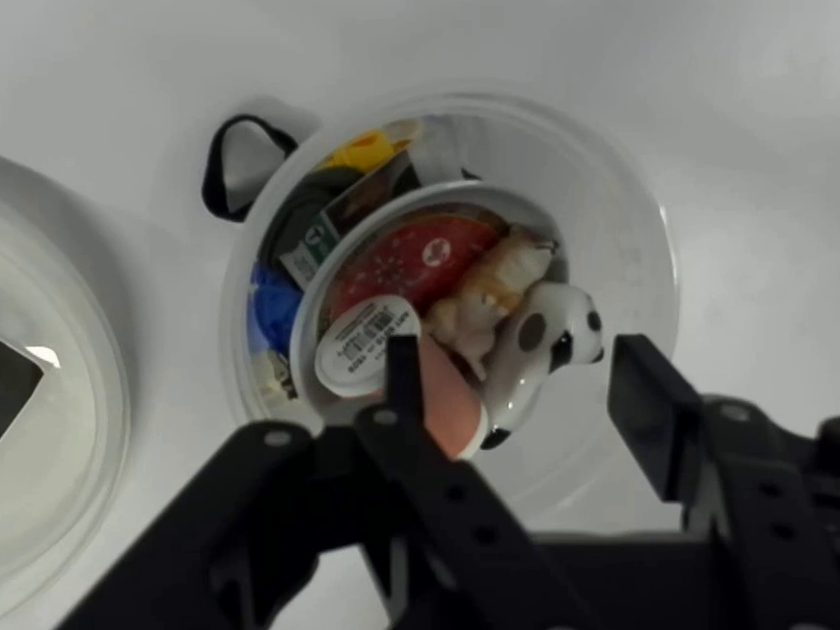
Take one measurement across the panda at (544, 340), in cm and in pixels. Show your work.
Real size ≈ 3.9 cm
Endpoints: (481, 396), (592, 299)
Apparent size = √((592 - 481)² + (396 - 299)²) = 147 px
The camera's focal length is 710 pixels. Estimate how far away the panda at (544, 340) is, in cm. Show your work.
Depth = focal length × real size / apparent size = 710 × 3.9 / 147 = 18.8 cm
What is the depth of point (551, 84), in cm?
24.1
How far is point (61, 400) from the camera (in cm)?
20.2
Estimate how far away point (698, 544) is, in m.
0.096
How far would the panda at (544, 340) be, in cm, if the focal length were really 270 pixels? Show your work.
Depth = focal length × real size / apparent size = 270 × 3.9 / 147 = 7.2 cm
